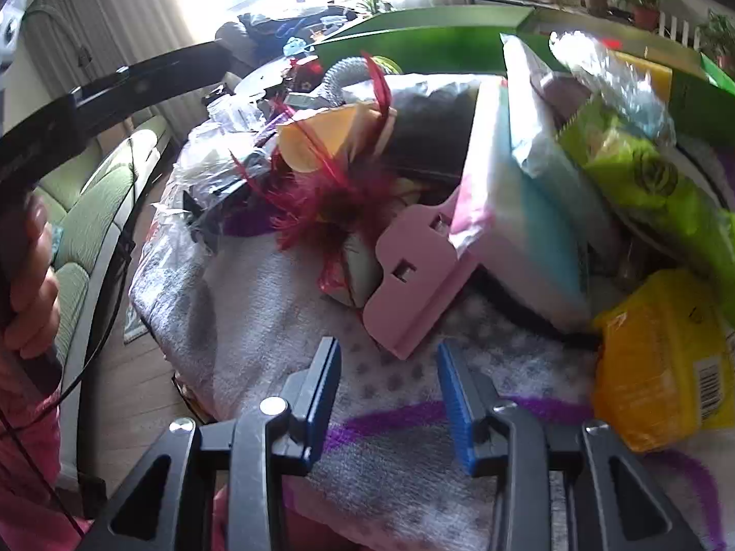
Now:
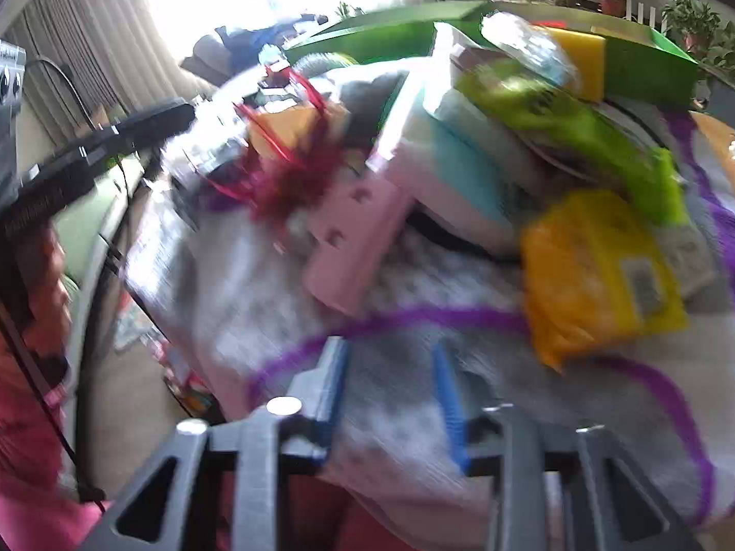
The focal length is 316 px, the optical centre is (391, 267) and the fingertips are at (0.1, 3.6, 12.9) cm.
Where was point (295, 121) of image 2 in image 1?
[339, 131]
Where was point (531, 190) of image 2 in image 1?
[603, 252]
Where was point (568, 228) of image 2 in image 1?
[650, 320]
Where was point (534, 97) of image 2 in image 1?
[641, 166]
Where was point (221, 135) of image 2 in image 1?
[245, 141]
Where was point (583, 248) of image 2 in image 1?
[663, 348]
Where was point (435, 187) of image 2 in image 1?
[521, 264]
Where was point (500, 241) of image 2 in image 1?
[572, 320]
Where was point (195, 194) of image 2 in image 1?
[213, 218]
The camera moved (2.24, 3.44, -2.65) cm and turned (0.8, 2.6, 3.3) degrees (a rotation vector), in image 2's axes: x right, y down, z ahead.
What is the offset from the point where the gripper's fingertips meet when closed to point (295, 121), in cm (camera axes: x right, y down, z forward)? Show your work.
Match in image 1: (339, 131)
Lens distortion: too large to triangulate
Depth by eye ≈ 19.1 cm
Right of the camera ≈ -6.5 cm
Down from the camera ≈ -9.8 cm
Offset = (right, down, depth) − fingertips = (-6.5, -9.8, 19.1) − (0.1, 3.6, 12.9) = (-6.6, -13.4, 6.2) cm
If I closed now, would that point be between the fingertips? no
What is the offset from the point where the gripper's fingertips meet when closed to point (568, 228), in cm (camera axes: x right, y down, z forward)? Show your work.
Match in image 1: (650, 320)
Lens distortion: too large to triangulate
Depth by eye ≈ 12.8 cm
Right of the camera ≈ 8.1 cm
Down from the camera ≈ -1.8 cm
Offset = (right, down, depth) − fingertips = (8.1, -1.8, 12.8) − (0.1, 3.6, 12.9) = (8.0, -5.4, -0.1) cm
If I closed now, would that point be between the fingertips? no
